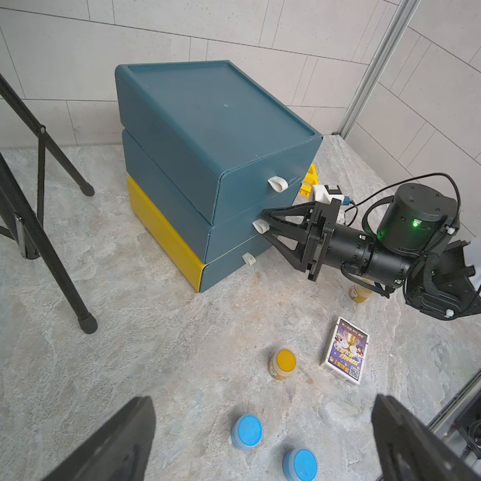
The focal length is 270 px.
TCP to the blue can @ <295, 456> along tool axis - 0.12 m
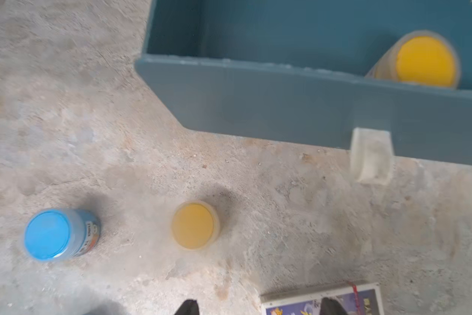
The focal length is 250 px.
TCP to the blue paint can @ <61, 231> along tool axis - 0.07 m
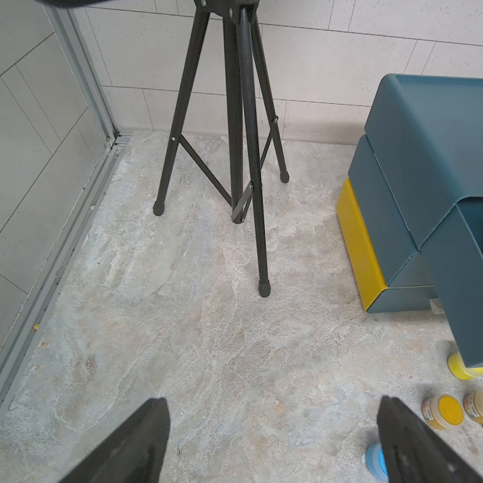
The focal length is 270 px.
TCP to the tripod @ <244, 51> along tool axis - 0.23 m
